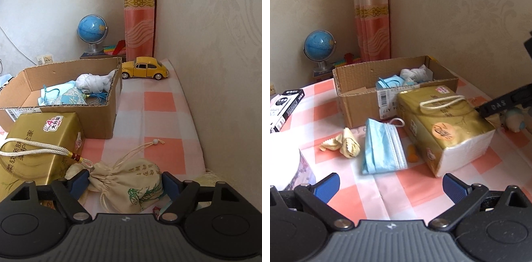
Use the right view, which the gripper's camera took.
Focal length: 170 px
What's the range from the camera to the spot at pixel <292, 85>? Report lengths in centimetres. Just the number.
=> 105.3
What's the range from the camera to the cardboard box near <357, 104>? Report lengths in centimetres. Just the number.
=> 25.2
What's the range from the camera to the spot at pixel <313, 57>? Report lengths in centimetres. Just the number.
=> 87.6
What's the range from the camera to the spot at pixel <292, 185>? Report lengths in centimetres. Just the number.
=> 14.9
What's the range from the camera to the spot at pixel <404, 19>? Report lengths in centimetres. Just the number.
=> 63.6
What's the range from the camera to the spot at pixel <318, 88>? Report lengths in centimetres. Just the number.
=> 40.0
